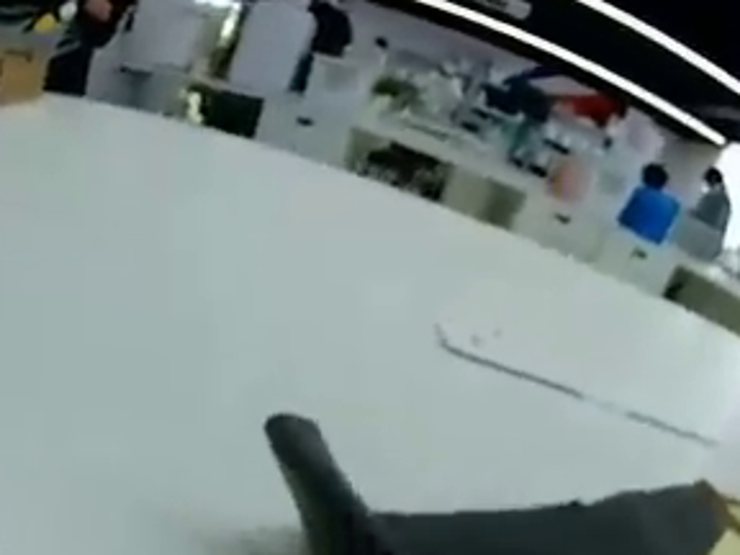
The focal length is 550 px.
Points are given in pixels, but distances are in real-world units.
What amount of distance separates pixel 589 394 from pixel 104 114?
0.973 meters

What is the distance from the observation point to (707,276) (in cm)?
238.9

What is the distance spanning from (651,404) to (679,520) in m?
0.188

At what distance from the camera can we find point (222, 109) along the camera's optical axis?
2.418 meters

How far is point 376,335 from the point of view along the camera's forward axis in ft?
1.379

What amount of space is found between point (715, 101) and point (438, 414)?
6.699m

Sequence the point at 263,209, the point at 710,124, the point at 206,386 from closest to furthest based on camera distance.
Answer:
the point at 206,386 → the point at 263,209 → the point at 710,124

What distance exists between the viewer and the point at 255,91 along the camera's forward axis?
231.9cm

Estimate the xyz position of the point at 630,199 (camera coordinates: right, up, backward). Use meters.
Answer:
(1.249, 0.422, -2.432)

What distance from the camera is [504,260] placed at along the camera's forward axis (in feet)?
2.560

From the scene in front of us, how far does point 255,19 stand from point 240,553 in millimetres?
2446

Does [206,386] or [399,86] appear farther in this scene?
[399,86]

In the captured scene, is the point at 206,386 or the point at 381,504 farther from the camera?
the point at 206,386

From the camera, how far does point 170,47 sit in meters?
2.361

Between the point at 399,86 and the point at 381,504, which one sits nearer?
the point at 381,504

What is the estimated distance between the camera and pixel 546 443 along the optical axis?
1.134 feet

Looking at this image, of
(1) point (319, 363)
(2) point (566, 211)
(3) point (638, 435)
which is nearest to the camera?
(1) point (319, 363)

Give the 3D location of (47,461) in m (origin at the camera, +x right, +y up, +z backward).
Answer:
(-0.152, -0.077, -0.210)

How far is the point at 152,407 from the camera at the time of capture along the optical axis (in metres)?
0.272

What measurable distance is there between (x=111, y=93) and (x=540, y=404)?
2.649m

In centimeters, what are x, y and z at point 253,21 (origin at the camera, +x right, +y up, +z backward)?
(-53.6, 116.4, -223.3)

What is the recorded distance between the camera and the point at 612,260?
2284 millimetres

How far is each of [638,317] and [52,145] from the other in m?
0.919
